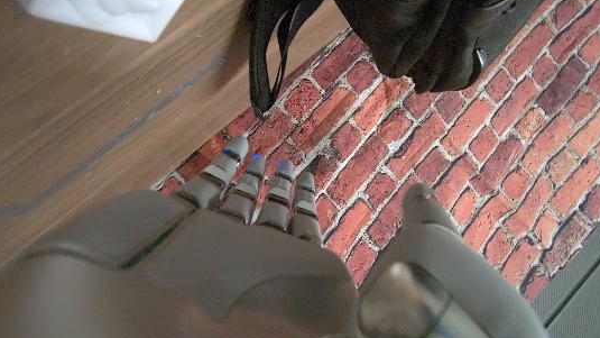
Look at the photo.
What distance separates the spot at pixel (495, 202) from the camera? (in inches) No need to be exact. 26 inches
How far away from the viewer does the spot at pixel (322, 134) sit? (in inches) No need to be exact. 23 inches
how far between the spot at pixel (66, 218) and the spot at pixel (271, 147)
(in inches) No need to be exact. 14 inches
